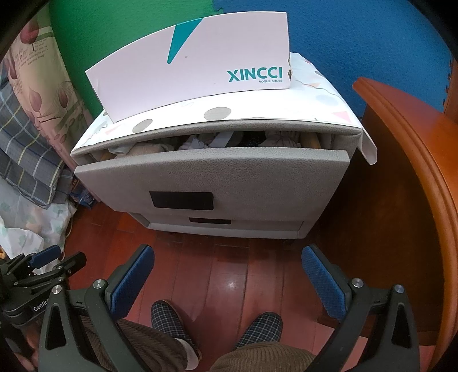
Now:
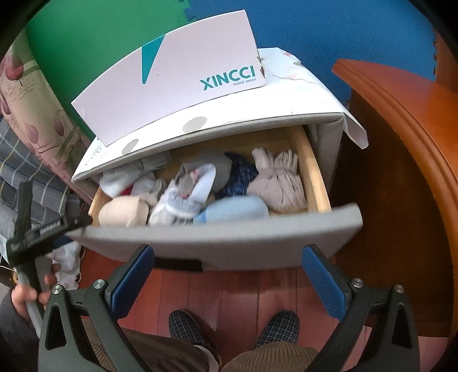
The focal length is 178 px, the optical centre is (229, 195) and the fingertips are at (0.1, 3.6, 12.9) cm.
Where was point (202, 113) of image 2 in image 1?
[225, 104]
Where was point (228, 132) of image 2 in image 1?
[252, 127]
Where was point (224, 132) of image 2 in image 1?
[248, 126]
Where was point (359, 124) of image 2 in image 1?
[372, 142]
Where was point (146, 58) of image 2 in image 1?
[178, 37]
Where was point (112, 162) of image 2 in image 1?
[120, 139]
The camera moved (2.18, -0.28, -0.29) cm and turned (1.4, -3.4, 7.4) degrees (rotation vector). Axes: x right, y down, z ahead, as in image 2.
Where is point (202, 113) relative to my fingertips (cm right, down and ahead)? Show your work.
Same point in image 1: (225, 104)
Lens distortion: small
Without the rotation = (225, 104) rotated by (-1.4, 3.4, -7.4) degrees = (224, 110)
Disparity in x = 224 - 202 = 22 px
Pixels from centre = 224 - 229 = -5 px
Depth = (focal length * move right - pixels from centre * move ahead) / disparity = (178 * 2.18 - (-5) * (-0.29)) / 22 = (388.04 - 1.45) / 22 = 386.59 / 22 = 17.6 cm
Right of the camera: about -2.9 cm
Down from the camera: about -8.8 cm
Offset = (right, down, depth) - fingertips = (-2.9, -8.8, 17.6) - (0.1, 3.6, 12.9) = (-3.0, -12.4, 4.7) cm
If I closed now, would that point be between the fingertips? no
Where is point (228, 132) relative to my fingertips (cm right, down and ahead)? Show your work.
Same point in image 1: (252, 127)
Lens distortion: small
Without the rotation = (252, 127) rotated by (-1.4, 3.4, -7.4) degrees = (254, 128)
Disparity in x = 254 - 228 = 26 px
Pixels from centre = 254 - 229 = 25 px
Depth = (focal length * move right - pixels from centre * move ahead) / disparity = (178 * 2.18 - 25 * (-0.29)) / 26 = (388.04 - (-7.25)) / 26 = 395.29 / 26 = 15.2 cm
Right of the camera: about -0.1 cm
Down from the camera: about -5.6 cm
Offset = (right, down, depth) - fingertips = (-0.1, -5.6, 15.2) - (0.1, 3.6, 12.9) = (-0.2, -9.2, 2.3) cm
If I closed now, would that point be between the fingertips? no
